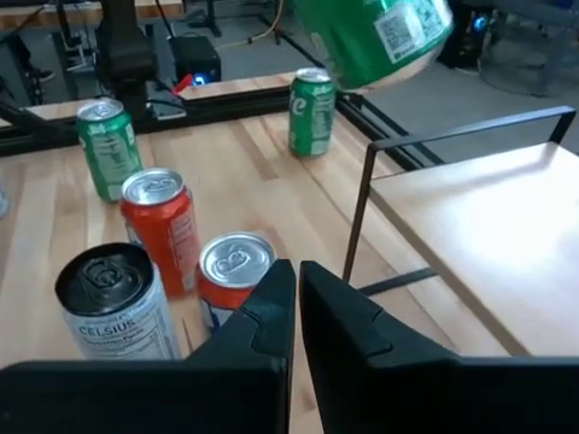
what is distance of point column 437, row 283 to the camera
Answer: around 0.429 m
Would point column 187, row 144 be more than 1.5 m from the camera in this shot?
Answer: no
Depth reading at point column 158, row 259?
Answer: around 0.355 m
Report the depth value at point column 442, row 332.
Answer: around 0.383 m
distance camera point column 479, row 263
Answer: around 0.251 m
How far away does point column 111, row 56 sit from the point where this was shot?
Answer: around 0.552 m
